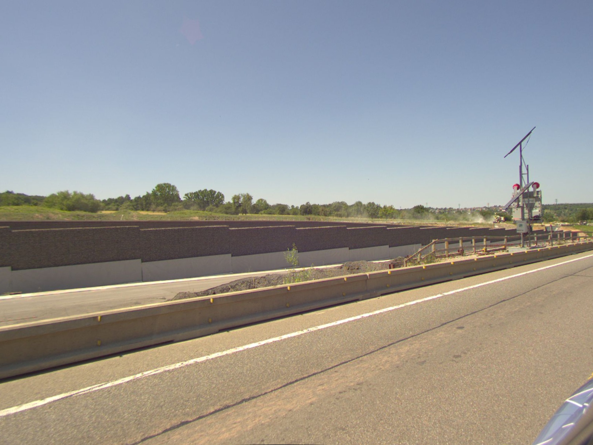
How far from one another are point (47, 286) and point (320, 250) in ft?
104

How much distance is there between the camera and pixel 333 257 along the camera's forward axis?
52.1m

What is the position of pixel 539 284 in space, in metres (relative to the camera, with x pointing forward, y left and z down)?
(9.09, -5.81, 1.42)

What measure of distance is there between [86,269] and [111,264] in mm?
2067

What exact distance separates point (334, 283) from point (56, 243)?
2455cm

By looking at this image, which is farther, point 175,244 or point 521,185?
point 175,244

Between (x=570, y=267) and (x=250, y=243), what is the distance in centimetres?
3401

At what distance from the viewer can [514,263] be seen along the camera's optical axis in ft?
43.3

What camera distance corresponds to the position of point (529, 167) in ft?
64.9

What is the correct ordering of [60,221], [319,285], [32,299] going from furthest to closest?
[60,221], [32,299], [319,285]

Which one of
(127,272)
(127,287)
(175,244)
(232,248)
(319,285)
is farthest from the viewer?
(232,248)

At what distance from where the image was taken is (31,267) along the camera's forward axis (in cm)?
2909

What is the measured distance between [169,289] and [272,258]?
64.2 ft

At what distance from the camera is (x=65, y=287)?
30.4 m

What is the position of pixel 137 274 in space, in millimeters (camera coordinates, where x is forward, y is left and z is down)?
(34371, 15081, 4731)

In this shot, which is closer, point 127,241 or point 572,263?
point 572,263

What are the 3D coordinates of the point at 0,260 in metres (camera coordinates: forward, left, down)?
(27.82, 23.08, 2.89)

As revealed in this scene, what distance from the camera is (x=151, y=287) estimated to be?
91.4 feet

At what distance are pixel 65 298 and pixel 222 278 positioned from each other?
12995mm

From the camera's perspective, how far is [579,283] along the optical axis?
29.8 ft

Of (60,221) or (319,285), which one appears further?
(60,221)

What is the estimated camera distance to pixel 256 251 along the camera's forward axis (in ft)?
144

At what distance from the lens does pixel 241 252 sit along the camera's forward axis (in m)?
42.4
